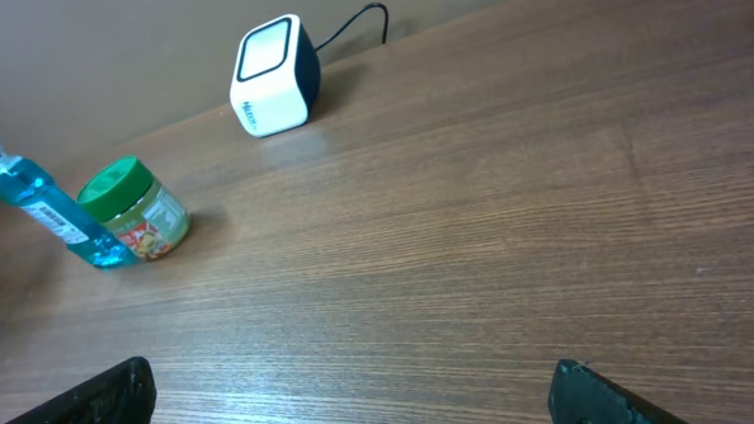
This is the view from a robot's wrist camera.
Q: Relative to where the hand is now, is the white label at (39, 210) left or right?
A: left
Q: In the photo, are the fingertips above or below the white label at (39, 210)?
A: below
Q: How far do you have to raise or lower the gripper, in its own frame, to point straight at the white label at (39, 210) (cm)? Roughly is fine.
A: down: 7 centimetres
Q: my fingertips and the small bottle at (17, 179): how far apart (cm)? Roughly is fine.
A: approximately 41 centimetres
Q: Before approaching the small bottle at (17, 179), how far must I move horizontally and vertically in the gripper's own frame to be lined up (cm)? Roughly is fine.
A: left: 30 centimetres and down: 4 centimetres
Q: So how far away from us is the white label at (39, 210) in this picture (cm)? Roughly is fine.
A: approximately 38 centimetres
